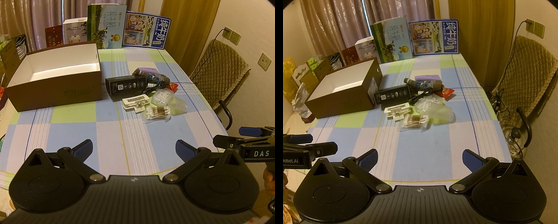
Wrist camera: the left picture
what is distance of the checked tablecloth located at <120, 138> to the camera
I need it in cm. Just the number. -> 33.8
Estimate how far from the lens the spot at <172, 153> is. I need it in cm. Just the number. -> 32.8
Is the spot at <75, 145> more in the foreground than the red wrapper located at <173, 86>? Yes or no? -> yes
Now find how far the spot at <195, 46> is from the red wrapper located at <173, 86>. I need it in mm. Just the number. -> 736
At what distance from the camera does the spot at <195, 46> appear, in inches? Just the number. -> 36.8
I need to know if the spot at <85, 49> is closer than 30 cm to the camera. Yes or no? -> no
